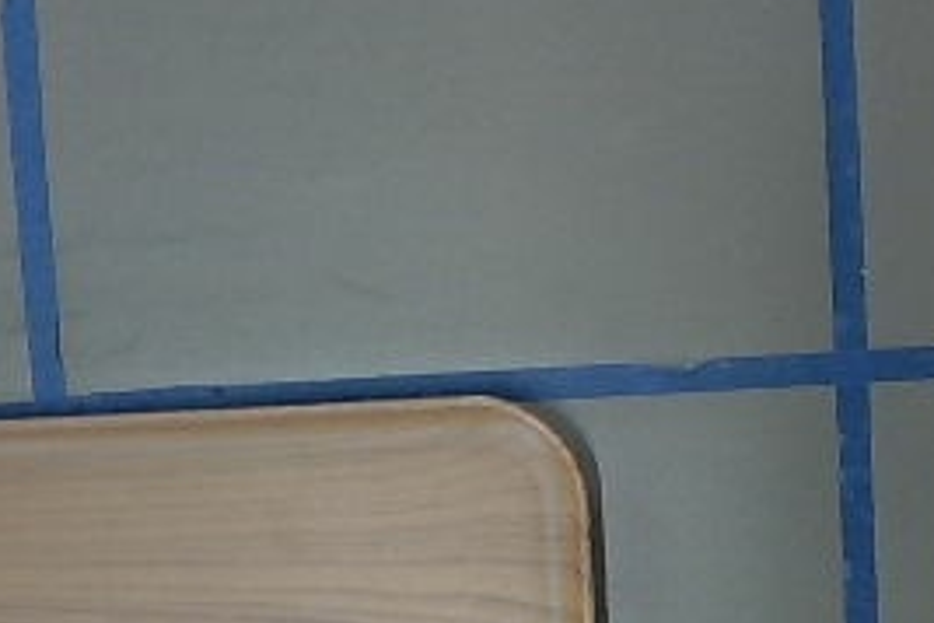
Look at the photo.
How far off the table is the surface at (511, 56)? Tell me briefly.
It's 0.0 cm up.
